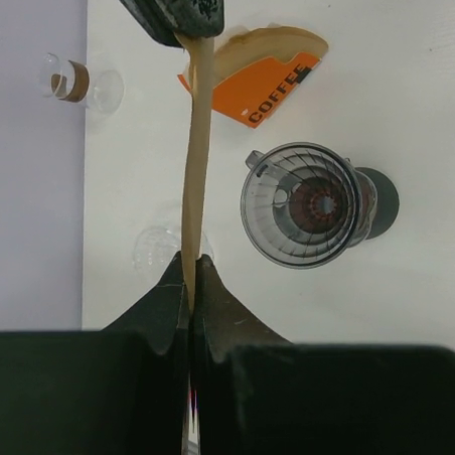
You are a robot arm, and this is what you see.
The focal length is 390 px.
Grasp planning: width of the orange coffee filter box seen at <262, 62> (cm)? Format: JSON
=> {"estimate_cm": 14.0}
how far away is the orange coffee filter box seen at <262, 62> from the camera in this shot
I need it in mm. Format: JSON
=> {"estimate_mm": 467}
